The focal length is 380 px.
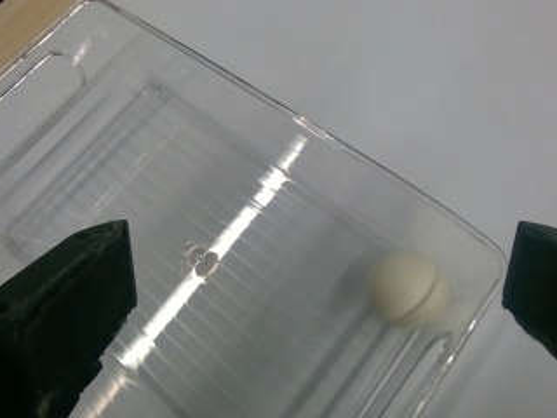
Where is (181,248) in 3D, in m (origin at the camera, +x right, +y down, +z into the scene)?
(-0.060, 0.024, 0.236)

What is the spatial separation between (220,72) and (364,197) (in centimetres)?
14.0

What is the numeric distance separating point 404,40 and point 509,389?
227 millimetres

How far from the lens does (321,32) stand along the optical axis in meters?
0.28

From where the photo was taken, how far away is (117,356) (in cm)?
22.0

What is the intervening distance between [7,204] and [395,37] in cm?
29.6

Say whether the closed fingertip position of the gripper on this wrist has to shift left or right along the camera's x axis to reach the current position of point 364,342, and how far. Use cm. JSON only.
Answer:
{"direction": "right", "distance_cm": 3.5}

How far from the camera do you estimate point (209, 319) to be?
221 mm

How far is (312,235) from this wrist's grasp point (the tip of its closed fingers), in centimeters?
11.7

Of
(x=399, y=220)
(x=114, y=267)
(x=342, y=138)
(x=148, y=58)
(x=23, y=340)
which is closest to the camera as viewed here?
(x=23, y=340)

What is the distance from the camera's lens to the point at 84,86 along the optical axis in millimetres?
285

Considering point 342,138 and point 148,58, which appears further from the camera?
point 148,58

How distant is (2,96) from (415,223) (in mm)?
318

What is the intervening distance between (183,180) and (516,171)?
0.686 ft

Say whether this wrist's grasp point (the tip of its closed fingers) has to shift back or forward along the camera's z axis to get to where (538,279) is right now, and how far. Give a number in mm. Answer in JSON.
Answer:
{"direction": "back", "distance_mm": 35}

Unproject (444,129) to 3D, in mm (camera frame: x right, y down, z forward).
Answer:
(107, -51, 240)

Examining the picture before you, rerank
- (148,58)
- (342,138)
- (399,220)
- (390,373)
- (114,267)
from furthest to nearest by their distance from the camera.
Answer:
1. (148,58)
2. (342,138)
3. (399,220)
4. (390,373)
5. (114,267)

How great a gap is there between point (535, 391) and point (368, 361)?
8.5cm

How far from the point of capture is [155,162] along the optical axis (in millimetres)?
257

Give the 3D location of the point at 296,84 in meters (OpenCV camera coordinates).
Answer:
(0.013, -0.087, 0.264)

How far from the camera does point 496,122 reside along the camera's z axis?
0.24 metres

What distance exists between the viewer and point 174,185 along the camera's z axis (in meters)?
0.25

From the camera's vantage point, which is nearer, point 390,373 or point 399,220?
point 390,373

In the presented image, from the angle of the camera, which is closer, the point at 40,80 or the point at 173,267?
the point at 173,267

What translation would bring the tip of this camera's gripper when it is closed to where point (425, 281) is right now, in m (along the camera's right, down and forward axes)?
(0.056, 0.027, 0.061)

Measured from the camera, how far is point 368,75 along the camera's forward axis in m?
0.26

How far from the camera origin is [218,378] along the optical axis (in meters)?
0.21
